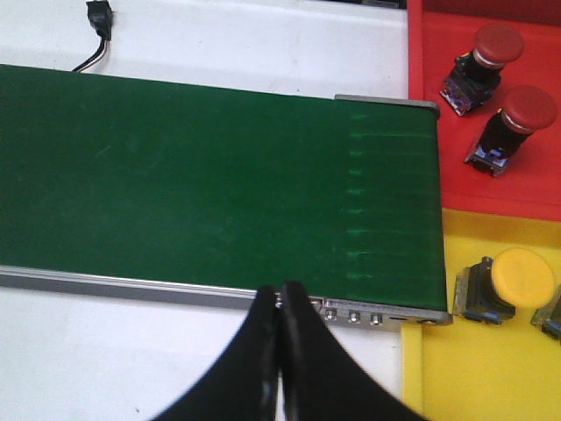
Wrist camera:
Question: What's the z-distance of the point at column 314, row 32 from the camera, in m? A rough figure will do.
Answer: Approximately 0.44 m

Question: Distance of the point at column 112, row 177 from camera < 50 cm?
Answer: Yep

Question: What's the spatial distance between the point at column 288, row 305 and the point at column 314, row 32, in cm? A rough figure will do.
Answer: Approximately 39 cm

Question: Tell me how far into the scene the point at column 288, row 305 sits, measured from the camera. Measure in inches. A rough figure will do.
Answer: Approximately 4 in

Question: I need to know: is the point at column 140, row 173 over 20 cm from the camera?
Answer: Yep

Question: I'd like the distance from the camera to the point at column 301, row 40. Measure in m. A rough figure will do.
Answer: Approximately 0.43 m

